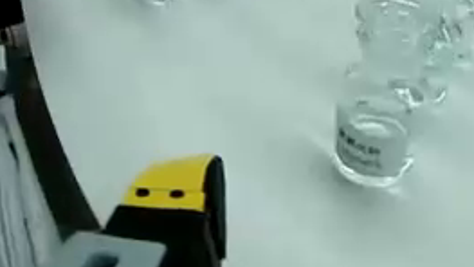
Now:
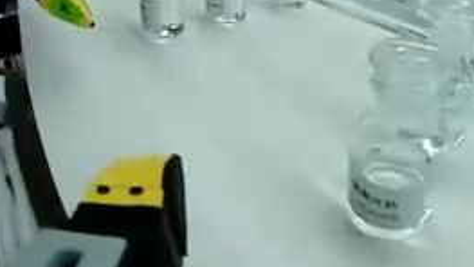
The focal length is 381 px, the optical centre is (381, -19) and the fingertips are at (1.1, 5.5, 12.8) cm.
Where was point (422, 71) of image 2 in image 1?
[404, 23]
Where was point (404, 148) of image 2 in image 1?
[387, 101]
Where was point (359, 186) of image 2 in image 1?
[345, 133]
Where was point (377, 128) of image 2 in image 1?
[362, 81]
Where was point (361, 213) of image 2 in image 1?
[346, 161]
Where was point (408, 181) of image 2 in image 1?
[390, 131]
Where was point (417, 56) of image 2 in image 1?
[398, 10]
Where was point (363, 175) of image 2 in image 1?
[349, 123]
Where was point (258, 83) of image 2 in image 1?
[252, 42]
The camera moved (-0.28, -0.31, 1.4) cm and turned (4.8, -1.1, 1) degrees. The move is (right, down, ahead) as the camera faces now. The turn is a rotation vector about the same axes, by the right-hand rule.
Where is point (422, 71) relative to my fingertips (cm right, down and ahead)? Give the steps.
Match in image 1: (404, 23)
Lens distortion: small
Corrected for the turn = (404, 23) rotated by (-4.8, 1.1, -1) degrees = (413, 55)
Disparity in y = 55 - 71 = -16 px
Pixels from centre = 55 - (-19) = 74 px
Depth = (focal length * move down - pixels from centre * move ahead) / disparity = (381 * (-0.31) - 74 * 1.4) / (-16) = (-118.11 - 103.6) / (-16) = -221.71 / (-16) = 13.9 cm
Right of the camera ≈ 1.6 cm
Down from the camera ≈ 3.4 cm
Offset = (right, down, depth) - fingertips = (1.6, 3.4, 13.9) - (1.1, 5.5, 12.8) = (0.5, -2.1, 1.1) cm
If I closed now, would that point be between the fingertips? no
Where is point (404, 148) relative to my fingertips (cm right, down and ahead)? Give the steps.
Match in image 1: (387, 101)
Lens distortion: too large to triangulate
Estimated depth ≈ 14.6 cm
Right of the camera ≈ 1.0 cm
Down from the camera ≈ 6.9 cm
Offset = (right, down, depth) - fingertips = (1.0, 6.9, 14.6) - (1.1, 5.5, 12.8) = (-0.1, 1.4, 1.8) cm
If I closed now, would that point be between the fingertips? no
